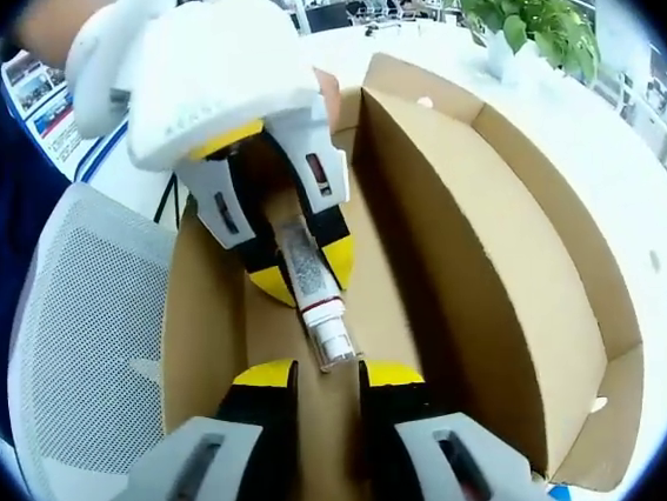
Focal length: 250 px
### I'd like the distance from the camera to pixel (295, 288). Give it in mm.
Approx. 164 millimeters

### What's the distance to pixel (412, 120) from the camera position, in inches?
Approx. 6.3 inches

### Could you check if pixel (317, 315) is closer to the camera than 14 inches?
Yes

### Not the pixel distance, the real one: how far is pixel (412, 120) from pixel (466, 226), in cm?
Approx. 10.6 centimeters

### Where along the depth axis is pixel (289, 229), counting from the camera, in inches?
Approx. 7.4 inches

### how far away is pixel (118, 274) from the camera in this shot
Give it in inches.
Approx. 7.5 inches

